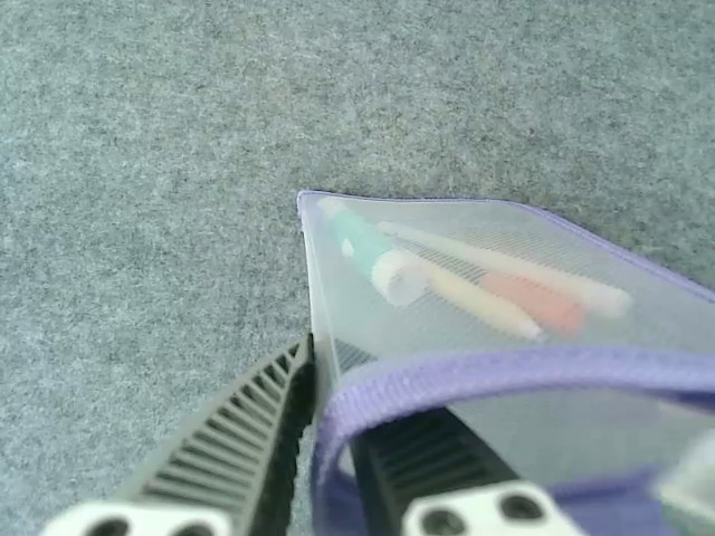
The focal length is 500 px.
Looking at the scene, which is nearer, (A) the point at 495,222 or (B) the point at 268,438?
(B) the point at 268,438

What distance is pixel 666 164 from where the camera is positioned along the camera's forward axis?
303 millimetres

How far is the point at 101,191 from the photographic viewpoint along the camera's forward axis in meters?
0.29

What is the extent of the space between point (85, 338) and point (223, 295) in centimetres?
7.6

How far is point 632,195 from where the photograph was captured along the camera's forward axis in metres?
0.30

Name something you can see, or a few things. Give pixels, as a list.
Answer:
- translucent pouch (492, 300)
- green-and-white pen (374, 251)

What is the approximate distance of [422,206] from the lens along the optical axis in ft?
0.94

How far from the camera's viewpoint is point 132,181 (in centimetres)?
28.8

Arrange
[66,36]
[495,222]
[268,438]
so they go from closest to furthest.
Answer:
[268,438]
[495,222]
[66,36]

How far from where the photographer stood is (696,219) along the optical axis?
29.8cm

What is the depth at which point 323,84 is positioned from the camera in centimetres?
30.3

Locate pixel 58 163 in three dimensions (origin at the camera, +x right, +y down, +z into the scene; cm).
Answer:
(-16.9, -5.9, 28.8)

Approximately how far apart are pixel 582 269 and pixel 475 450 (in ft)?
0.66

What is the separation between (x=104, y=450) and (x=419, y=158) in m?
0.23

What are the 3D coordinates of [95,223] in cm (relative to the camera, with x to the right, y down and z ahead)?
(-14.5, -2.5, 28.3)

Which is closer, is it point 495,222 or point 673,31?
point 495,222

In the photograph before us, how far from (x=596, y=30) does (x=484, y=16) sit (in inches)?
2.80

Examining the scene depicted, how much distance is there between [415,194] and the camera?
29.4 centimetres
